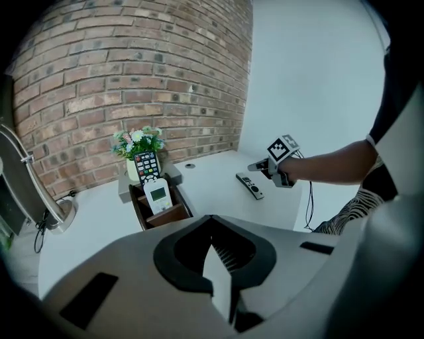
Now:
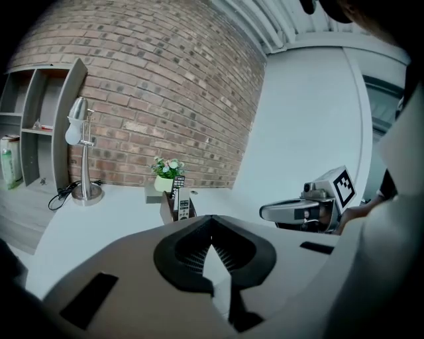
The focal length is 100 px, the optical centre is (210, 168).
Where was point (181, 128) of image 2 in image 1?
[144, 79]
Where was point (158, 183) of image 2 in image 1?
[129, 169]
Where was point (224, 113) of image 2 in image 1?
[207, 49]
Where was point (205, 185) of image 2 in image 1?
[203, 152]
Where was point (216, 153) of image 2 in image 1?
[209, 105]
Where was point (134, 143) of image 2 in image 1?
[86, 126]
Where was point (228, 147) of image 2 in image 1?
[223, 95]
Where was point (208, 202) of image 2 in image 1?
[210, 175]
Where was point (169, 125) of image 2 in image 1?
[125, 81]
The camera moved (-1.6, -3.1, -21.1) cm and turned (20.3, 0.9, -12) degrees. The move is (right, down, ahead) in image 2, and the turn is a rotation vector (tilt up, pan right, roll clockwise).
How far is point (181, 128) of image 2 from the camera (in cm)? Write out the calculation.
In image 1: (144, 79)
Lens distortion: too large to triangulate
Depth ≈ 60.0 cm
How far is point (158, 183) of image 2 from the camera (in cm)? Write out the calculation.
In image 1: (129, 169)
Lens distortion: too large to triangulate
Depth ≈ 49.5 cm
